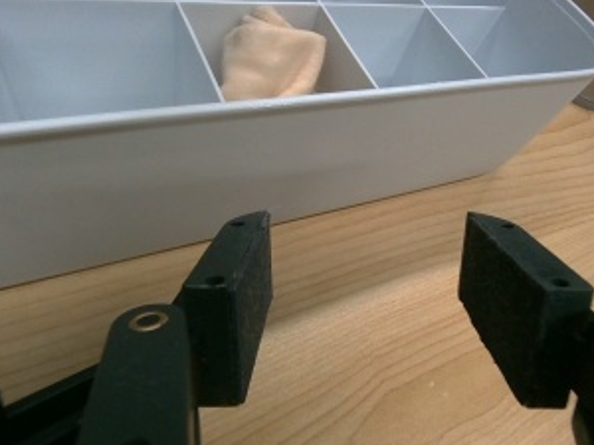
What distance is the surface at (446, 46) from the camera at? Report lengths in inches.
Approximately 8.0 in.
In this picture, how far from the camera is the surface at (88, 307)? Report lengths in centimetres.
Approximately 15.1 cm.
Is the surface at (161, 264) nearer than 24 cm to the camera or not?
Yes.
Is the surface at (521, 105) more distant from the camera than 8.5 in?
No.
